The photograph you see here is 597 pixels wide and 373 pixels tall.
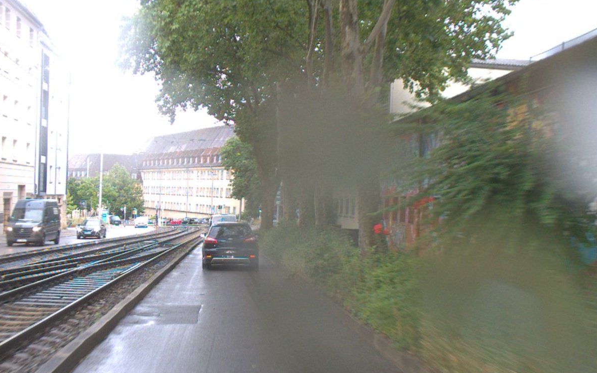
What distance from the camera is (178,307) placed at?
13.5 meters

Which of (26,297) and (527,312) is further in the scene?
(26,297)

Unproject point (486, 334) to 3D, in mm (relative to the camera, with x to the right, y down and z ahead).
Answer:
(1483, 1111, 6470)

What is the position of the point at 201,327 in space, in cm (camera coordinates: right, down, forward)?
(-132, 182, 1091)

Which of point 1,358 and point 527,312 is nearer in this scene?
point 527,312

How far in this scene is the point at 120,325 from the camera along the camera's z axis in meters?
11.0

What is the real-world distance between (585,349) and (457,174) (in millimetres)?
4514

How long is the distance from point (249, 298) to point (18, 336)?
20.6ft

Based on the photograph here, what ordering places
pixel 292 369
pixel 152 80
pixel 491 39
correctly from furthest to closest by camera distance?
pixel 152 80 → pixel 491 39 → pixel 292 369

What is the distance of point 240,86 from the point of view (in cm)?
5097

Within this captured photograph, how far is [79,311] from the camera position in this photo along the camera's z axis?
42.6 ft

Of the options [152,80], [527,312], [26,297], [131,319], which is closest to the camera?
[527,312]

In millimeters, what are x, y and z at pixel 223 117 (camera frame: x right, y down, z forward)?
(-5360, -4743, 58065)

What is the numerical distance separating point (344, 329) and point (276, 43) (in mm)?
23883

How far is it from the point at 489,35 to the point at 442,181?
21.0 m

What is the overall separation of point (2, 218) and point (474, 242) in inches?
2111

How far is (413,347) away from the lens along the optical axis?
8.63 metres

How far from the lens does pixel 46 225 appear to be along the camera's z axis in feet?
147

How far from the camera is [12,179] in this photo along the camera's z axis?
6009cm

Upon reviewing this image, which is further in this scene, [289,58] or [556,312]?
[289,58]

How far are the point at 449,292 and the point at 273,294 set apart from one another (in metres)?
7.97

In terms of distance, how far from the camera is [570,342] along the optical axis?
17.0 feet

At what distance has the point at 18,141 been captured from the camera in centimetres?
6171
